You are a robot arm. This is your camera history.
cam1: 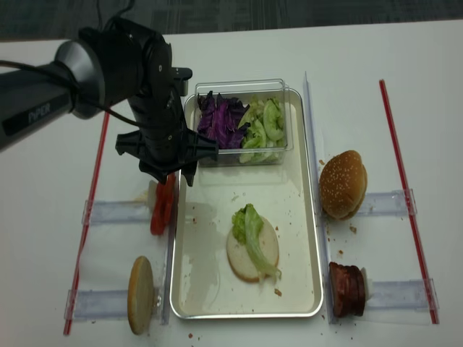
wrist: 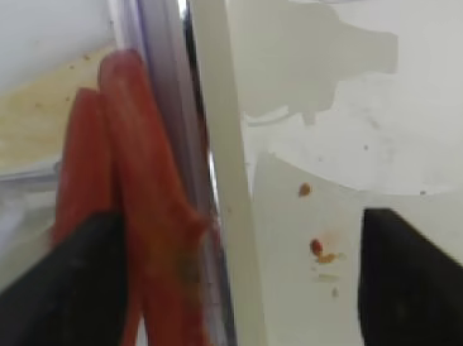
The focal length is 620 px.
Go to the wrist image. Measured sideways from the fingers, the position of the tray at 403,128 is 1.9 inches to the right.
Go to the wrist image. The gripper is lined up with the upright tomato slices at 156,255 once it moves 0.8 inches to the left and 0.4 inches down.
